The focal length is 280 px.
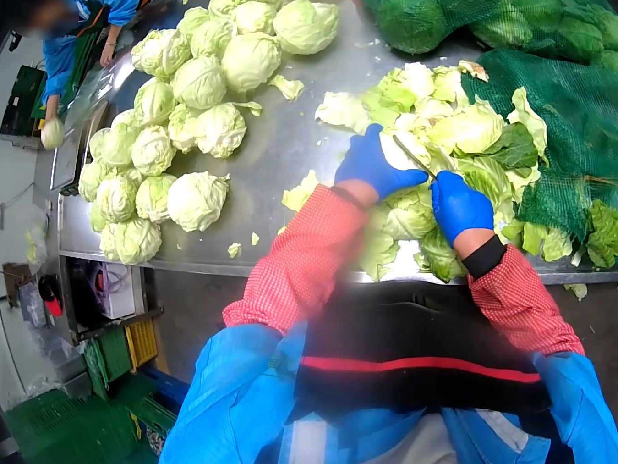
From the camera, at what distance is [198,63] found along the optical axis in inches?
17.65

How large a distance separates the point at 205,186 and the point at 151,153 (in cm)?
15.7

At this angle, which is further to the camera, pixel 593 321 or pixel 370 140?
pixel 593 321

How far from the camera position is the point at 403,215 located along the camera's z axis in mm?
428

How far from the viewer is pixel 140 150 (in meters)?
0.51

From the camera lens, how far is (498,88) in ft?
1.27

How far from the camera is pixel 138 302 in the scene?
149.6cm

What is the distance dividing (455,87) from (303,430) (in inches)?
22.82

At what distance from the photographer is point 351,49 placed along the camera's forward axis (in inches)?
20.79

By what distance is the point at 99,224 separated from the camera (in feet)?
2.22

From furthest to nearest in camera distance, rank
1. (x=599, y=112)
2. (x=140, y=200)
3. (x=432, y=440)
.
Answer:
1. (x=140, y=200)
2. (x=599, y=112)
3. (x=432, y=440)

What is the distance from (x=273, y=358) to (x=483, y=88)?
55.5 cm

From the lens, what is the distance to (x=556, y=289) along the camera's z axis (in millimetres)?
971

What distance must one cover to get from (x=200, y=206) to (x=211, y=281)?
41.30 inches

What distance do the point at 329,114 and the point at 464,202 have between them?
316 mm

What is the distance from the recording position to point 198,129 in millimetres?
531

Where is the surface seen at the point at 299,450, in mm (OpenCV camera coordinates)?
(-13, 140, 143)

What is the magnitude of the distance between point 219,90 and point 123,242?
419mm

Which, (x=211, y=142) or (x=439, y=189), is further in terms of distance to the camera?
(x=211, y=142)

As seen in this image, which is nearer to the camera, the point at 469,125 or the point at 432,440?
the point at 432,440

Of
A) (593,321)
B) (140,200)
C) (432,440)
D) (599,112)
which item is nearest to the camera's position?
(432,440)

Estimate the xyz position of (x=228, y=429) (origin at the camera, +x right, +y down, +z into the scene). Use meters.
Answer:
(-0.066, 0.141, 0.163)

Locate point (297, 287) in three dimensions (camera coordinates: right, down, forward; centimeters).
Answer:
(-1.4, 6.7, 34.0)
